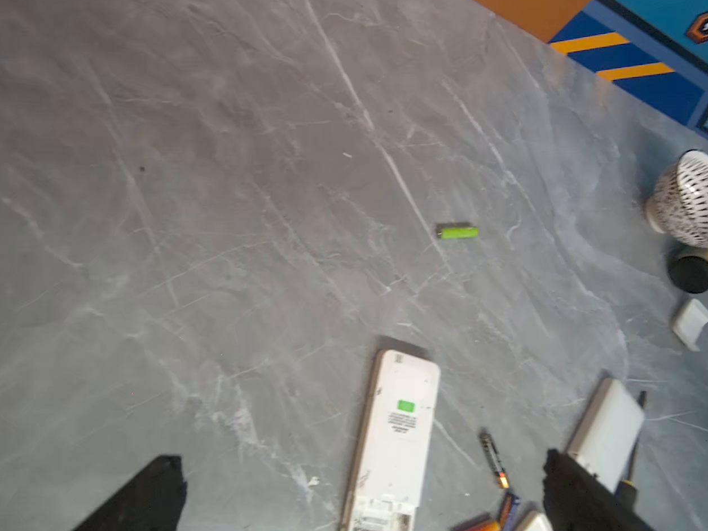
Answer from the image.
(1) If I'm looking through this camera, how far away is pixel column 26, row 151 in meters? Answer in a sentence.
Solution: It's 0.267 m away.
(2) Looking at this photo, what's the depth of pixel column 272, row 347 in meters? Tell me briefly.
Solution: About 0.296 m from the camera.
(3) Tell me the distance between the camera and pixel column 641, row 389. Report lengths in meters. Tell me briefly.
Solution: Somewhere near 0.419 m.
